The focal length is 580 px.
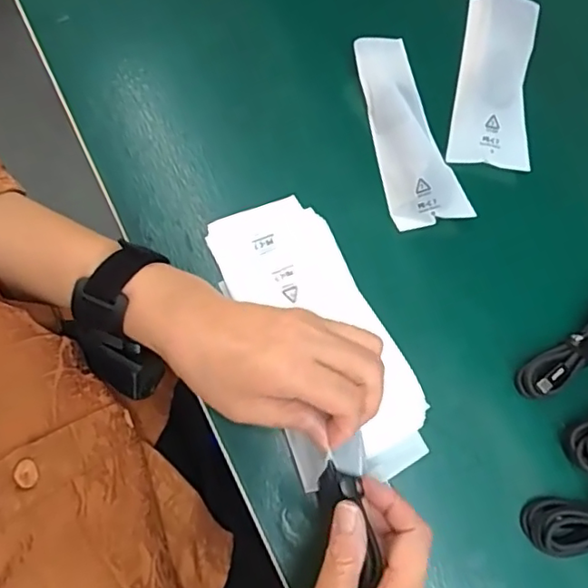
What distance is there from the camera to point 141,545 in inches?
11.93

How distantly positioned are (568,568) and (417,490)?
0.110 meters

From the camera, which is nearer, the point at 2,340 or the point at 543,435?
the point at 2,340

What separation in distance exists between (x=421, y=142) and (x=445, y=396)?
0.618 feet

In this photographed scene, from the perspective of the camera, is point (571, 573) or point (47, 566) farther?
point (571, 573)

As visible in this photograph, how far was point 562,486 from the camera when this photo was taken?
404 mm

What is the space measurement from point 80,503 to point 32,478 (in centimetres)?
2.9

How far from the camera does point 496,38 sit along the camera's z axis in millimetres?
452

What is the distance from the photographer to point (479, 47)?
0.456m

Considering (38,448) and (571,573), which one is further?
(571,573)

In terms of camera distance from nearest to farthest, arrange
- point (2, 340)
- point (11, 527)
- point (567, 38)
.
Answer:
1. point (11, 527)
2. point (2, 340)
3. point (567, 38)

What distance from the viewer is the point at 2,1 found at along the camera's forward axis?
1.352 metres

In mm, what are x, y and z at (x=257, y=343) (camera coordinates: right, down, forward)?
(-19, 26, 318)

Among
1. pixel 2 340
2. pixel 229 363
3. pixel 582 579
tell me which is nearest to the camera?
pixel 2 340

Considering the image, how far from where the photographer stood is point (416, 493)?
0.399m

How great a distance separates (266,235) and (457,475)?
0.215 m

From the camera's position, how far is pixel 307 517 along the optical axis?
1.318 feet

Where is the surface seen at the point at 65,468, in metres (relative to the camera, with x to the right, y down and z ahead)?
(-0.102, 0.078, 0.274)

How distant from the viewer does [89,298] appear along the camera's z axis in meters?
0.349

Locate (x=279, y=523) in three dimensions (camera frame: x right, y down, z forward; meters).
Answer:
(-0.008, 0.150, 0.395)

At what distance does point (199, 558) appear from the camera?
0.425 m

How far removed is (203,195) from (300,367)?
7.36 inches
